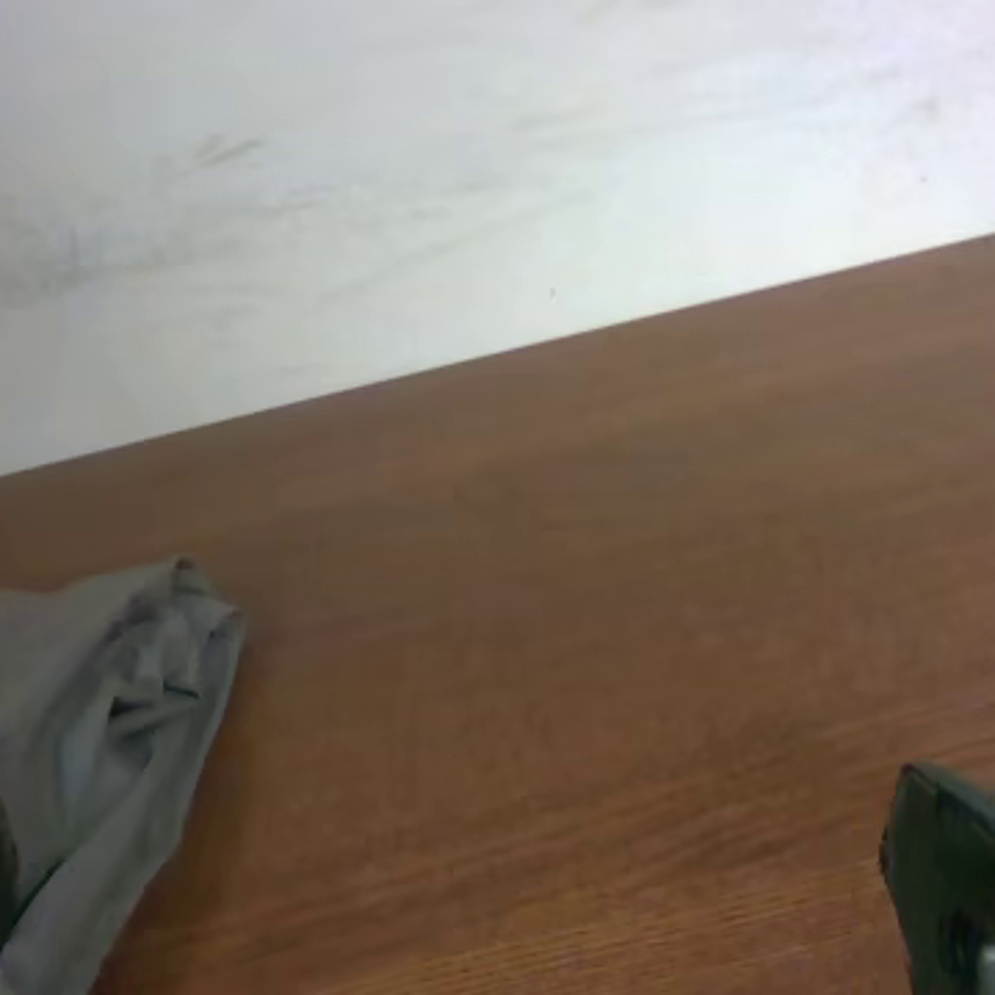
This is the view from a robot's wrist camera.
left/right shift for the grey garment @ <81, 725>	12.7 cm to the left.
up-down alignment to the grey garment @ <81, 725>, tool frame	13.0 cm down.
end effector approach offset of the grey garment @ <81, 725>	16.8 cm.
